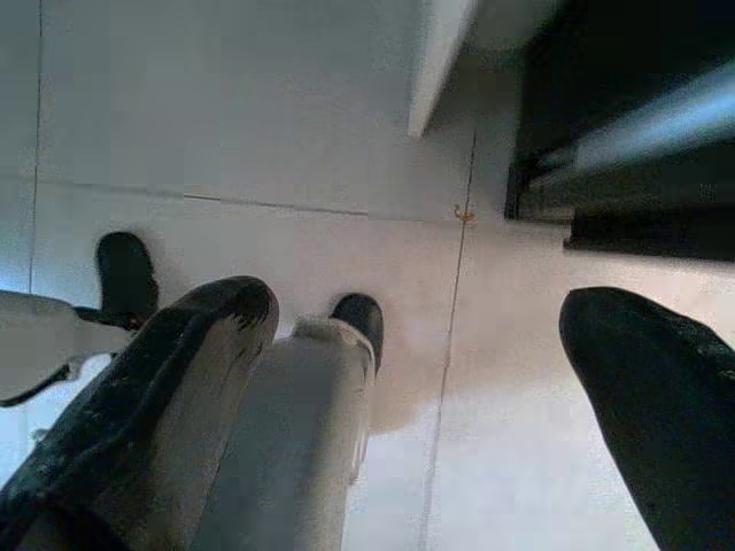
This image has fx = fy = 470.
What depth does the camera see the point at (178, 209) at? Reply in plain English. The estimated depth of the point at (178, 209) from the camera is 61 centimeters.
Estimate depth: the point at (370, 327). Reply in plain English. Along the camera's viewing axis, the point at (370, 327) is 56 centimeters out.
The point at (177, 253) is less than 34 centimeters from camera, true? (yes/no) no
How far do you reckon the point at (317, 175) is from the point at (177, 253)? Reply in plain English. The 3D distance between the point at (317, 175) and the point at (177, 253) comes to 21 centimeters.
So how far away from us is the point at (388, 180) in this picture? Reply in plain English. From where the picture was taken, the point at (388, 180) is about 58 centimeters away.
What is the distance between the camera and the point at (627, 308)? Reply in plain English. The distance between the lens and the point at (627, 308) is 8 centimeters.
